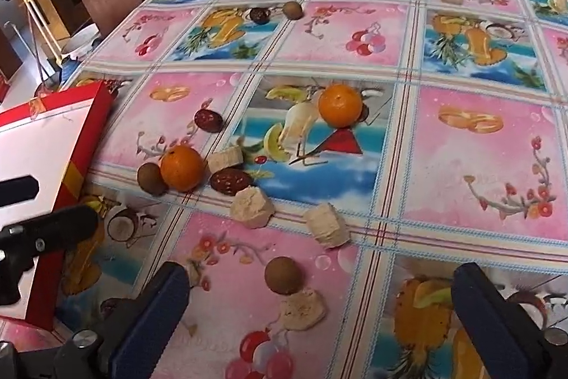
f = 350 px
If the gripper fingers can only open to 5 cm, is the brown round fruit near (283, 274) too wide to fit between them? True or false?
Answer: False
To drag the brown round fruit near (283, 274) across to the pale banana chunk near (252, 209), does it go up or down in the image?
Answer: up
